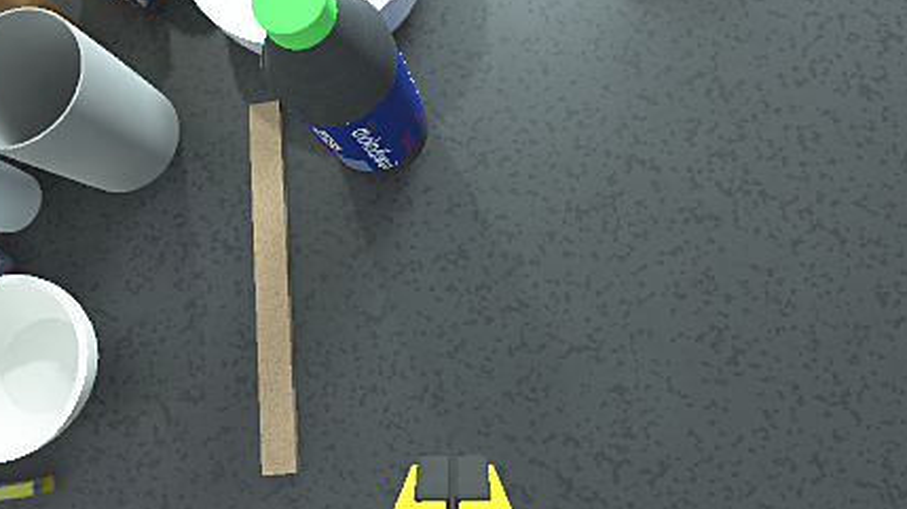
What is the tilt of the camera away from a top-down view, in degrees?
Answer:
Around 12 deg
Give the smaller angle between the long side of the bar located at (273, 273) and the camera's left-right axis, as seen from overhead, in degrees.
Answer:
Around 84 deg
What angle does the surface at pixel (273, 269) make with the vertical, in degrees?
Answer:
Around 90 deg
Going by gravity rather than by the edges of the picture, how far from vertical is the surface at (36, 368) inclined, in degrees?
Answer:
Around 90 deg
